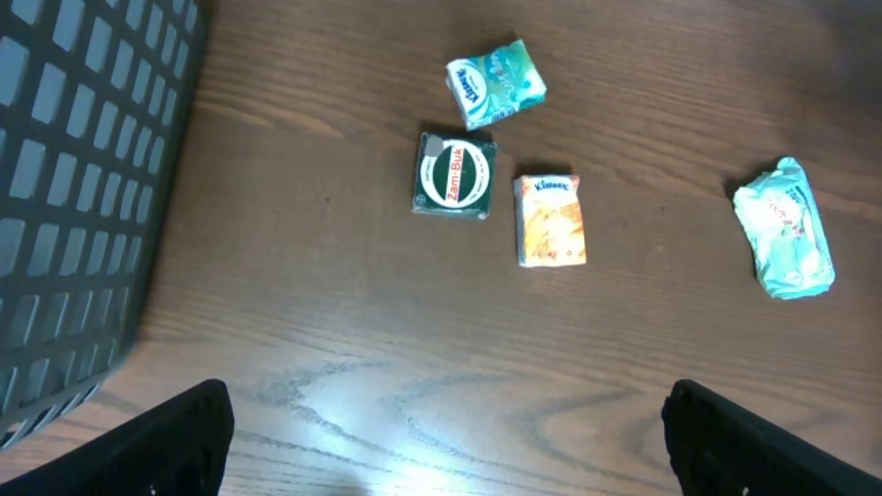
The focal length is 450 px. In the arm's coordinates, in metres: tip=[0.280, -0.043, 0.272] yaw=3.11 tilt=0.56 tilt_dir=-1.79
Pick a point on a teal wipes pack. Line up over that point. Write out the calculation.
Teal wipes pack: at (776, 208)
Where the gripper would land: (404, 320)
Gap right in the image ≈ 0.312 m
Gap up in the image ≈ 0.096 m
Image right, in the arm's axes = (cos(yaw), sin(yaw)) = (cos(3.11), sin(3.11)) = (-1.000, 0.032)
Image up, in the arm's axes = (-sin(yaw), cos(yaw)) = (-0.032, -1.000)
Move = gap right · image right + gap up · image up = 0.312 · (-1.000, 0.032) + 0.096 · (-0.032, -1.000) = (-0.315, -0.086) m
Target = tip + move = (0.280, -0.043) + (-0.315, -0.086) = (-0.035, -0.129) m
Distance to move = √((-0.315)² + (-0.086)²) = 0.327 m
Lined up before moving (within 0.02 m)? 0.327 ≥ 0.02, so no
